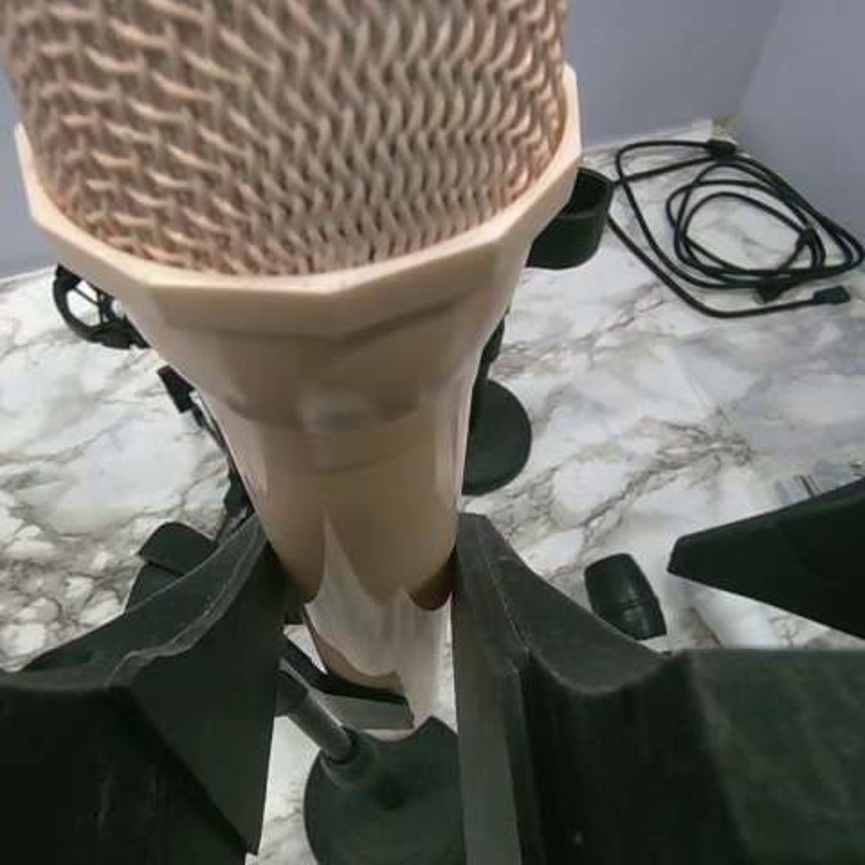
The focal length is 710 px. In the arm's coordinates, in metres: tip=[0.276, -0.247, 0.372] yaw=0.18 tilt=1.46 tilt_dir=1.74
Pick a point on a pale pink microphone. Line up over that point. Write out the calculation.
Pale pink microphone: at (300, 217)
Going straight down, the gripper lands at: (360, 780)
Gap right in the picture ≈ -0.009 m
Gap up in the picture ≈ -0.018 m, ignoring height (the point only appears above the landing spot because of the viewpoint)
Picture right, in the arm's axes = (cos(yaw), sin(yaw)) = (cos(0.18), sin(0.18)) = (0.984, 0.179)
Picture up, in the arm's axes = (-sin(yaw), cos(yaw)) = (-0.179, 0.984)
Move = gap right × picture right + gap up × picture up = -0.009 × (0.984, 0.179) + (-0.018) × (-0.179, 0.984) = (-0.006, -0.019) m
Target = tip + move = (0.276, -0.247) + (-0.006, -0.019) = (0.270, -0.266) m
Length of the move = √((-0.006)² + (-0.019)²) = 0.01992 m
Lined up to begin with (within 0.02 m)? 0.01992 < 0.02, so yes
